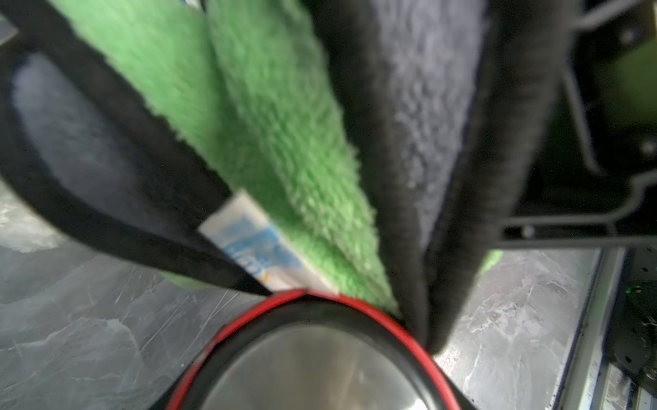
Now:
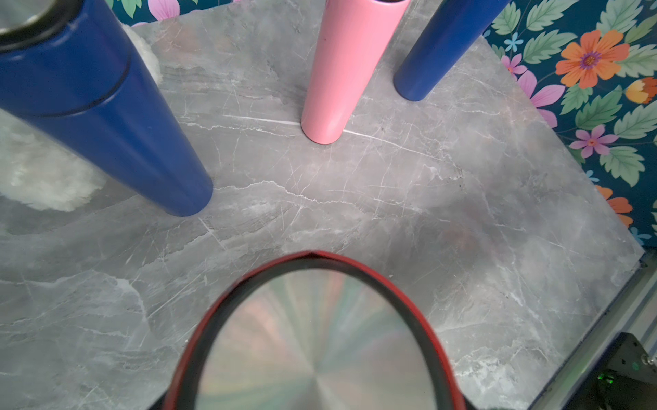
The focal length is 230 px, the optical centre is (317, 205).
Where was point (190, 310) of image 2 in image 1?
[182, 333]
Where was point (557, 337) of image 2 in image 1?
[566, 265]
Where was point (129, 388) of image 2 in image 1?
out of view
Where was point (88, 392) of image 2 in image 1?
out of view
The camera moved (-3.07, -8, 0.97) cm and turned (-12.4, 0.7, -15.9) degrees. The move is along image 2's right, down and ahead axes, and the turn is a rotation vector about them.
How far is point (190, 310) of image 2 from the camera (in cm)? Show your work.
Same point in image 1: (182, 333)
Lens distortion: small, but non-square pixels can throw off triangulation
Estimated depth ~ 25.5 cm
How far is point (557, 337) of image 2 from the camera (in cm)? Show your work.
Same point in image 1: (566, 265)
Lens distortion: small, but non-square pixels can throw off triangulation
Estimated depth ~ 33.2 cm
